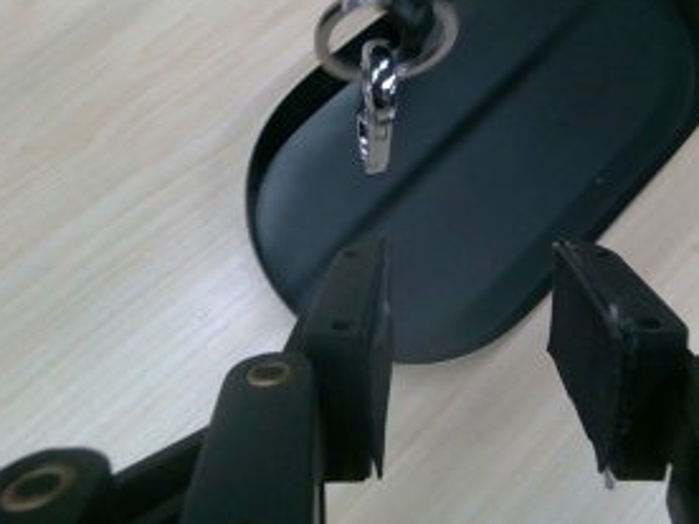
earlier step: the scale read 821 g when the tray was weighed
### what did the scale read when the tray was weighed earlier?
821 g

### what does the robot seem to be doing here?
it seems to be picking up or placing a metal ring and clasp at a dark tray.

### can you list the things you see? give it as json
["gripper jaws", "dark oval tray", "metal ring", "metal clasp", "light wood-look surface"]

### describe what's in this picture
an open black gripper is above a light wood-look surface, with a dark oval tray and a metal ring and clasp near the top of the view.

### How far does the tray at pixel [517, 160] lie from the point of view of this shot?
approx. 287 mm

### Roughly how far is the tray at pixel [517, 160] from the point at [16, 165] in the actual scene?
approx. 248 mm

